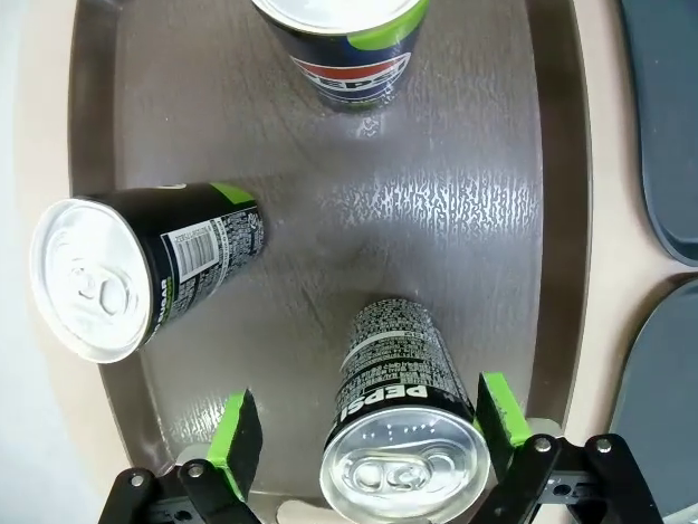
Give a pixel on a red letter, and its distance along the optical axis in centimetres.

not in the image

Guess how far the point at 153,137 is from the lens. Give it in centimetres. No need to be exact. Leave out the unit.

21

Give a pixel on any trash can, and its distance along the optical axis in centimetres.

no trash can in this image

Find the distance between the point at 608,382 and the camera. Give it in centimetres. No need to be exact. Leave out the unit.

23

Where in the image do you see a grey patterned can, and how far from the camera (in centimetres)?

400,442, 10 cm

